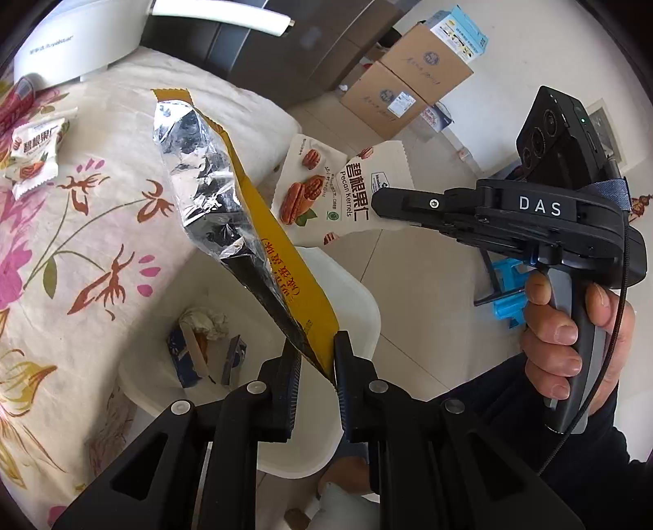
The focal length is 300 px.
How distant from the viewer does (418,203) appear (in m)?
0.118

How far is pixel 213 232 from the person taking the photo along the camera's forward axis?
0.071 metres

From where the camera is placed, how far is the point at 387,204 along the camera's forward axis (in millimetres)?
135

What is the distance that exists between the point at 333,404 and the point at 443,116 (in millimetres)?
2599

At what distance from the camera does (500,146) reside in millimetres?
1894

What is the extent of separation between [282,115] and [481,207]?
0.847 ft

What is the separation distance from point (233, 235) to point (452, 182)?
188.8cm

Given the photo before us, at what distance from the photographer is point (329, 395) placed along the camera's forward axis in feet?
0.869

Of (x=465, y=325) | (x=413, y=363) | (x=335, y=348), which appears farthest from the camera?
(x=465, y=325)

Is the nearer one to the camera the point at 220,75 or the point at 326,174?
the point at 326,174

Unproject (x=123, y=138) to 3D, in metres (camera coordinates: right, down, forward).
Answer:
(-0.165, -0.116, 0.142)

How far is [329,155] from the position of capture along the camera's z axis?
160mm

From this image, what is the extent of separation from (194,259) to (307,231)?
0.257 feet

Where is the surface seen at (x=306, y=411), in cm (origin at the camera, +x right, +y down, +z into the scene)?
(-1.5, 16.3, 27.2)

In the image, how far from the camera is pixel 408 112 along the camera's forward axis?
971 mm

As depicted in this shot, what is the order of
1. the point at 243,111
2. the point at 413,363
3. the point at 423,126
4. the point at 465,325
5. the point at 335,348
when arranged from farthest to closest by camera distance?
the point at 423,126 > the point at 465,325 > the point at 413,363 > the point at 243,111 > the point at 335,348

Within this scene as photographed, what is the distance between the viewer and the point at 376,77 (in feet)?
2.917

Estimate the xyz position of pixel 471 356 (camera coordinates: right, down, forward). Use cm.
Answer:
(65.6, 34.6, 90.4)

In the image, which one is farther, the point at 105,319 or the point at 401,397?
the point at 105,319

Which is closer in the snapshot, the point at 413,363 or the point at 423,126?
the point at 413,363

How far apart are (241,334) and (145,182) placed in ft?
1.098

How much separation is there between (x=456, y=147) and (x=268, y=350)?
2.765 meters

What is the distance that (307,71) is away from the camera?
0.584 meters
